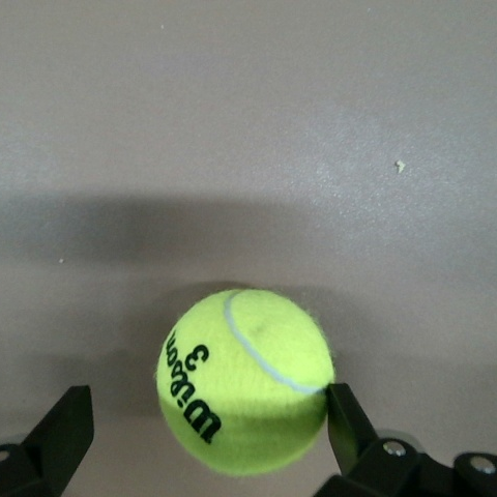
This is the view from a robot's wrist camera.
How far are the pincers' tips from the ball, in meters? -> 0.039 m.
